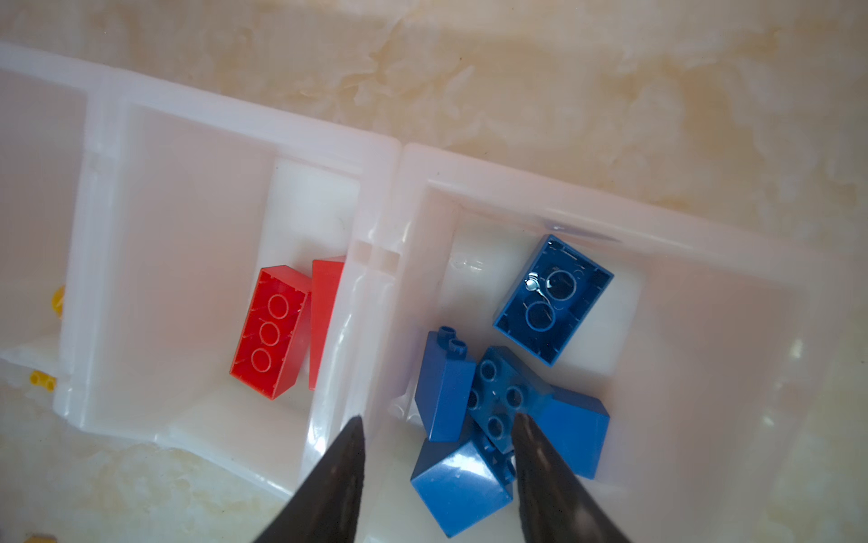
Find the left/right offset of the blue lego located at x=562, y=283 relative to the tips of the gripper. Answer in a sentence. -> The TCP must translate sideways to align with the blue lego located at x=562, y=283, by 0.059 m to the right.
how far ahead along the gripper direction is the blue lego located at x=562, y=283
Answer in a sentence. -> For the fingertips to be even with the blue lego located at x=562, y=283, the arm must advance 0.059 m.
